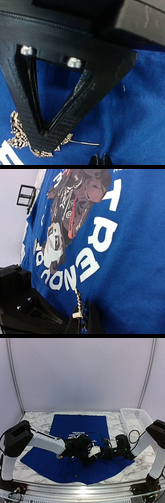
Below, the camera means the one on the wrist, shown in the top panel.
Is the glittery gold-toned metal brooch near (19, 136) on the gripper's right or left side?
Left
